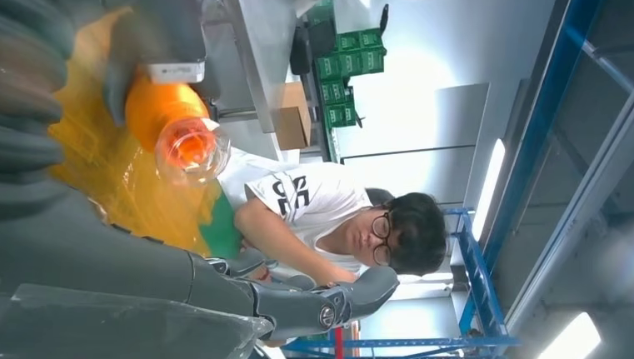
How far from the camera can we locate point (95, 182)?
1.380 ft

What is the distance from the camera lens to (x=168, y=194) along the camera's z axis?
0.59 metres

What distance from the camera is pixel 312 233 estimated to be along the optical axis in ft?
3.19

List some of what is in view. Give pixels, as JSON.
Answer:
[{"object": "held bottle", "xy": [172, 121]}]

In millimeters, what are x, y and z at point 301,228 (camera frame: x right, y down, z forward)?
(-43, 132, 963)

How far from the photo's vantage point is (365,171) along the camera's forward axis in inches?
192.47

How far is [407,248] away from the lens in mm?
811

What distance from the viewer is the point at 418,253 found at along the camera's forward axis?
2.651 ft

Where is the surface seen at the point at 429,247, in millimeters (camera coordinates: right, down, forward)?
(250, 153, 806)

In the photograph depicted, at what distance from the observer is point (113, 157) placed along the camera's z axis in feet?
1.49

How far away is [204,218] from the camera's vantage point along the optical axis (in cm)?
72.2
